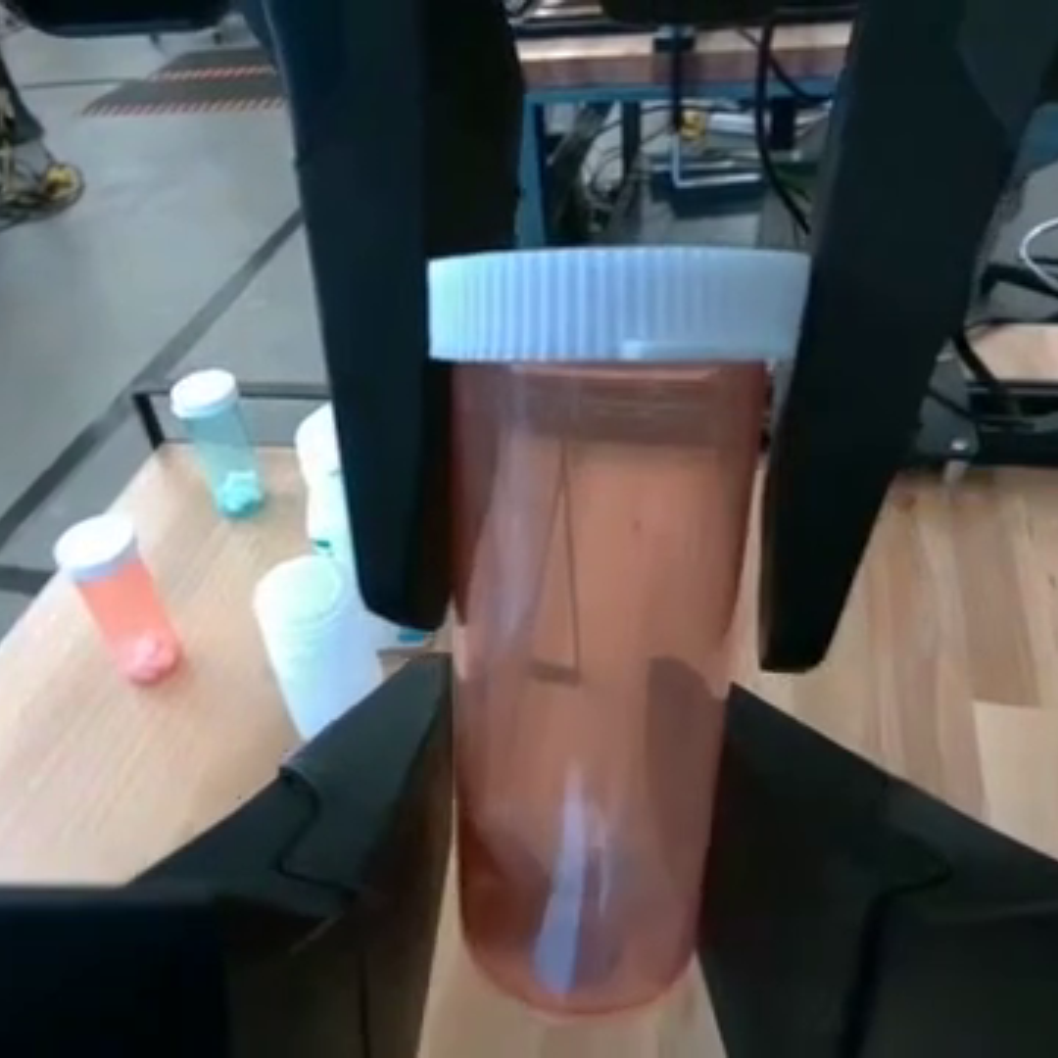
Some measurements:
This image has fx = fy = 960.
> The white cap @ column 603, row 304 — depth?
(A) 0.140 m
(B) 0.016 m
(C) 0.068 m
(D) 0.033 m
(C)
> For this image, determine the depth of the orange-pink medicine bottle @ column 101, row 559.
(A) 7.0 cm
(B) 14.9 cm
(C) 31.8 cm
(C)
